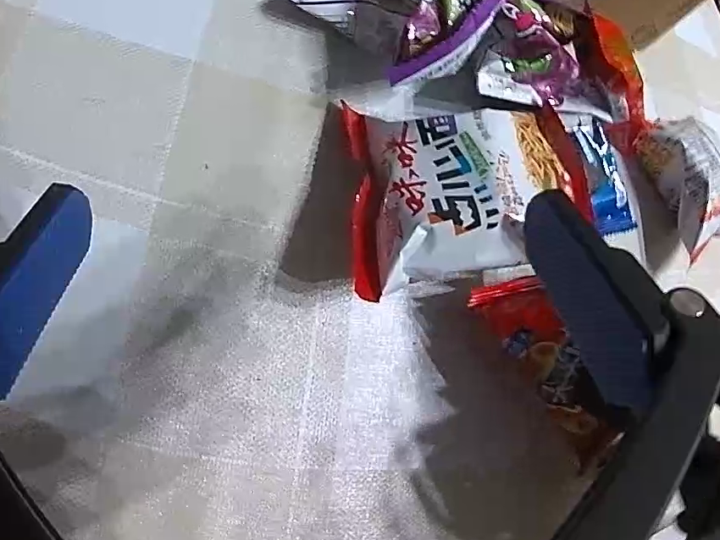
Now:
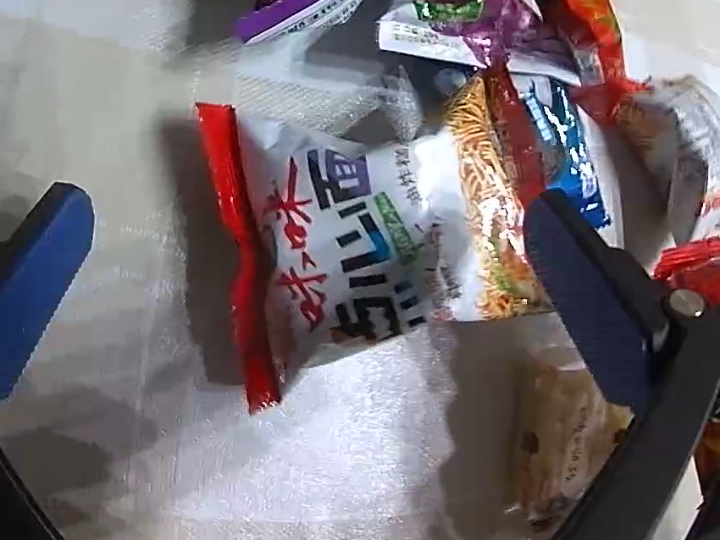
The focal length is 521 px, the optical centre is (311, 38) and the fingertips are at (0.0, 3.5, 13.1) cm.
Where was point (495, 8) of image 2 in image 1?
[556, 63]
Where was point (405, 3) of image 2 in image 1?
[494, 60]
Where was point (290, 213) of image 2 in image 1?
[410, 190]
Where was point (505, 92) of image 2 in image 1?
[555, 125]
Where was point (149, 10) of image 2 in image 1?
[293, 58]
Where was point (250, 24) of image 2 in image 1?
[394, 74]
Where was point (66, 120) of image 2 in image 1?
[236, 144]
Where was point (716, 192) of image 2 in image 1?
[715, 202]
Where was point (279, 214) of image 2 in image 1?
[402, 192]
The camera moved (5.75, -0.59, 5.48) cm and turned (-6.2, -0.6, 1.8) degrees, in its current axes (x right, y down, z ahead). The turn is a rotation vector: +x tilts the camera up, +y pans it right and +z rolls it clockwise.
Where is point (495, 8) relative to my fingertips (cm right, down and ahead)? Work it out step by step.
In image 1: (556, 63)
Lens distortion: too large to triangulate
Depth by eye ≈ 18.8 cm
Right of the camera ≈ 6.9 cm
Down from the camera ≈ -1.2 cm
From the fingertips = (right, down, depth) - fingertips = (6.9, -1.2, 18.8) - (0.0, 3.5, 13.1) = (6.9, -4.7, 5.7) cm
Between the fingers? no
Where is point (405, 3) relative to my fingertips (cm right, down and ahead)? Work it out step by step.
In image 1: (494, 60)
Lens distortion: too large to triangulate
Depth by eye ≈ 18.9 cm
Right of the camera = (x - centre x) * depth / focal length = (405 - 311) * 18.9 / 521 = 3.4 cm
Down from the camera = (y - centre y) * depth / focal length = (3 - 38) * 18.9 / 521 = -1.3 cm
From the fingertips = (right, down, depth) - fingertips = (3.4, -1.3, 18.9) - (0.0, 3.5, 13.1) = (3.4, -4.8, 5.8) cm
Between the fingers? no
